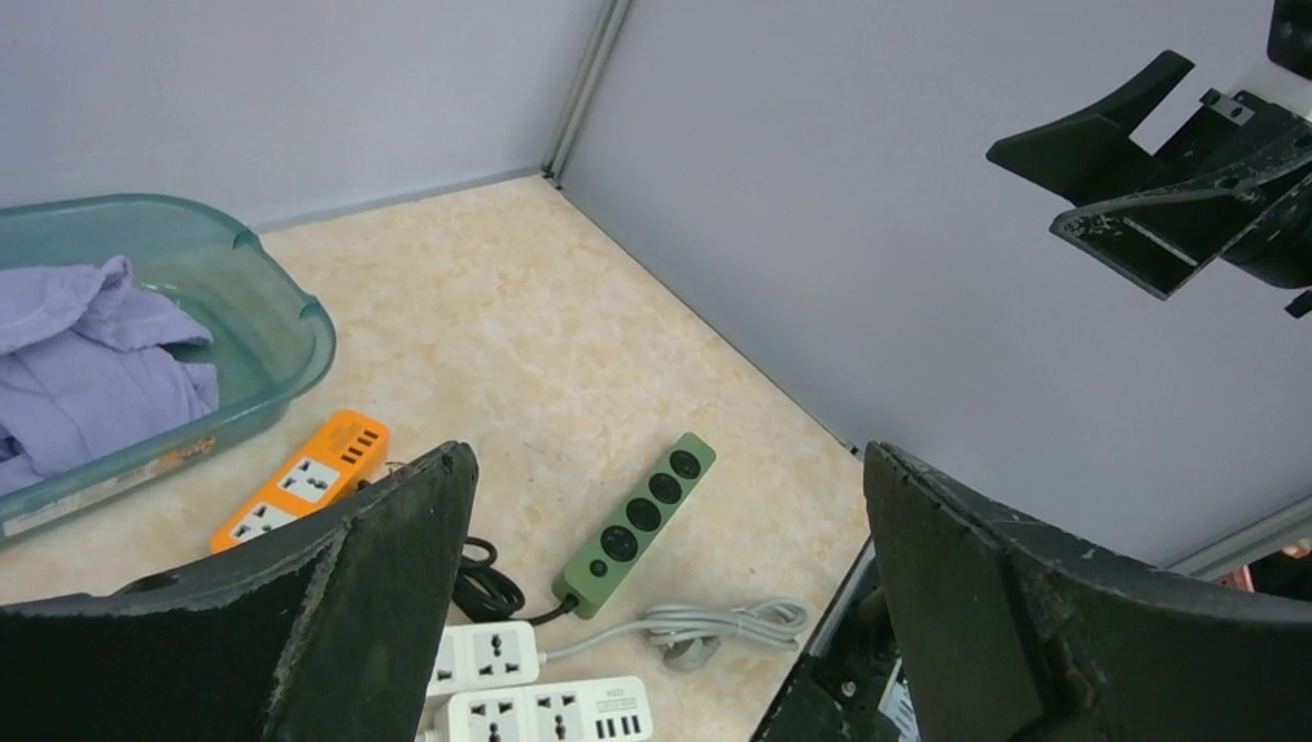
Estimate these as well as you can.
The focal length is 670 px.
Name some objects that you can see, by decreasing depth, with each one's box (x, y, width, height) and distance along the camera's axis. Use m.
- green power strip: [554, 433, 162, 185], 0.591 m
- teal plastic bin: [0, 195, 336, 349], 0.588 m
- orange power strip: [210, 410, 178, 143], 0.556 m
- white power strip: [427, 621, 113, 78], 0.502 m
- purple cloth: [0, 257, 218, 238], 0.468 m

